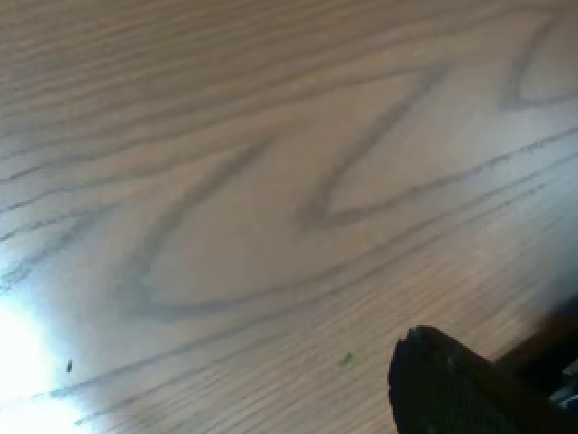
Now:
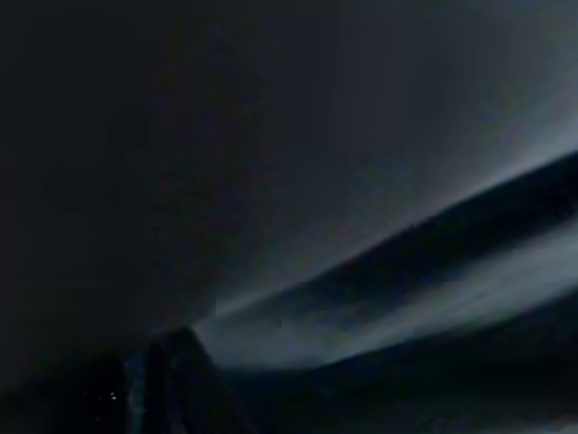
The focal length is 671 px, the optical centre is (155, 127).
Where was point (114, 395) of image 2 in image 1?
on the gripper
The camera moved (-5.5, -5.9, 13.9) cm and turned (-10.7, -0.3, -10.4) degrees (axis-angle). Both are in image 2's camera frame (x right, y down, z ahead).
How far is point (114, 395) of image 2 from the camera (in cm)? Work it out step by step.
Same point in image 1: it moves with the camera, so can't triangulate
Estimated depth ≈ 7.1 cm
